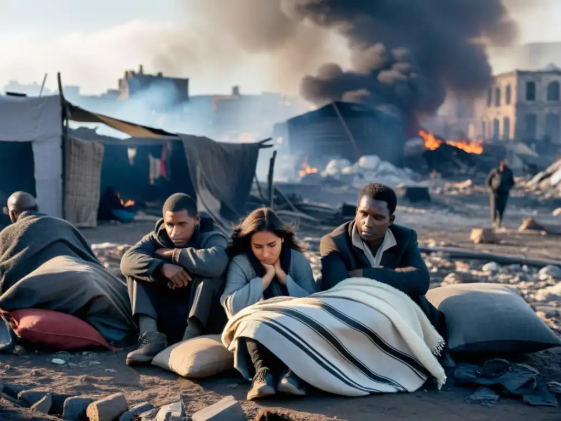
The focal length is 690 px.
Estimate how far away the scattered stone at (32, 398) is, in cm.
353.7
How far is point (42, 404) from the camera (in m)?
3.441
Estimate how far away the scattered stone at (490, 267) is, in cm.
872.7
